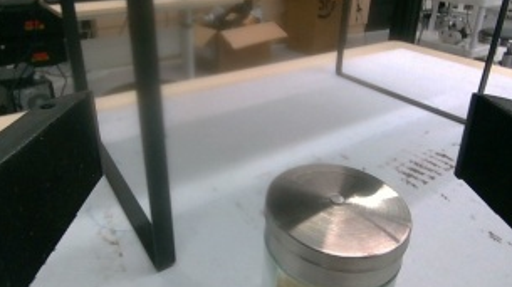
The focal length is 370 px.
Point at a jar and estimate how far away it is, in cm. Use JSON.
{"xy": [336, 230], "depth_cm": 11.3}
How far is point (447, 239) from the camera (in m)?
0.245
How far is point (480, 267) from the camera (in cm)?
22.4
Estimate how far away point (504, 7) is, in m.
0.357
